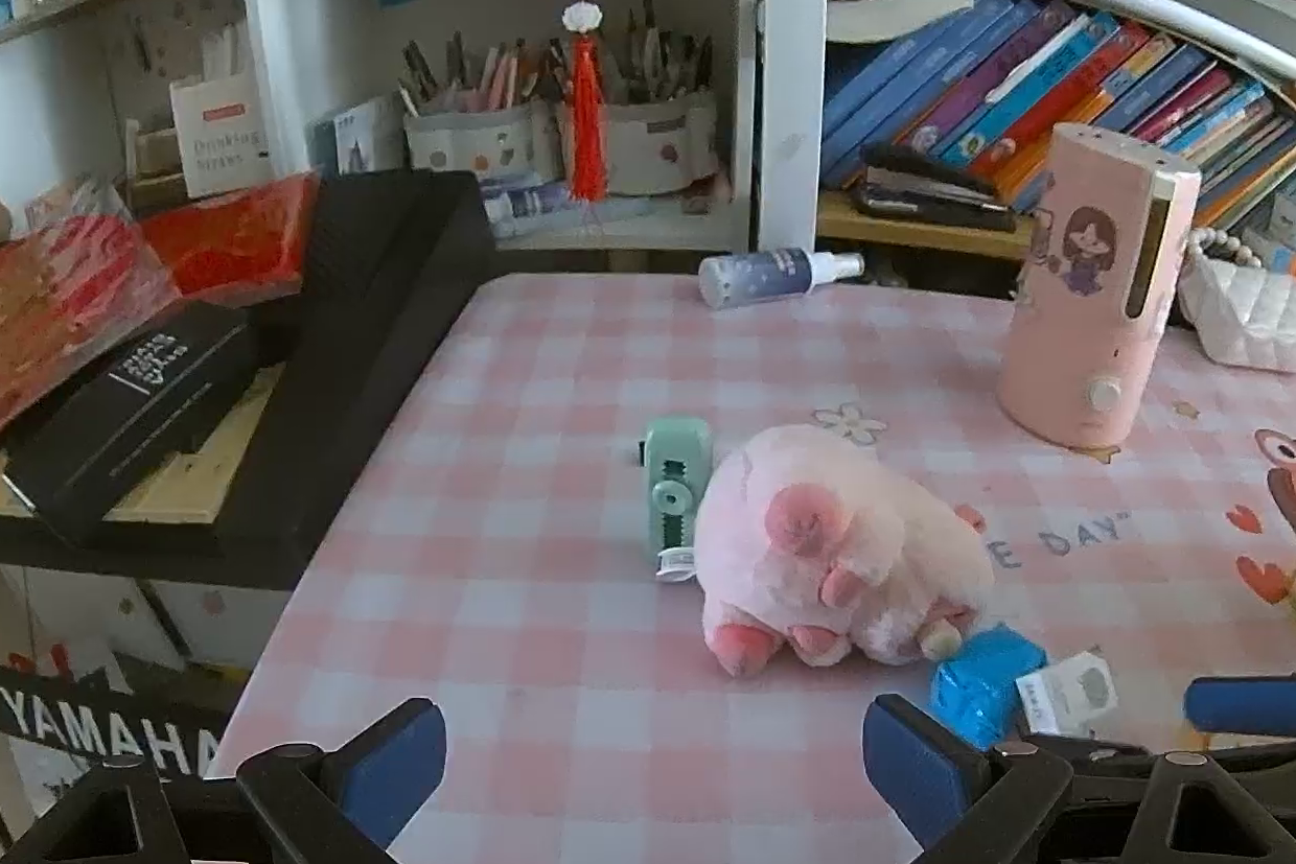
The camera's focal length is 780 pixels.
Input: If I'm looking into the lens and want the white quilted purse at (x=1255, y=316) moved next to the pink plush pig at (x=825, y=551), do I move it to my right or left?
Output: right
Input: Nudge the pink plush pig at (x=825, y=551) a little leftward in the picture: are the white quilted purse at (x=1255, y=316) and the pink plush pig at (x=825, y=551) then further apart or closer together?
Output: further apart
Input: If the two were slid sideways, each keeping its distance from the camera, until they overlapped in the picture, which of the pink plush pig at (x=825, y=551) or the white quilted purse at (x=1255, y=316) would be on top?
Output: the pink plush pig
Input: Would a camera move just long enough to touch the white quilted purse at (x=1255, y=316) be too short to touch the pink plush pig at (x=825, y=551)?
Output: no
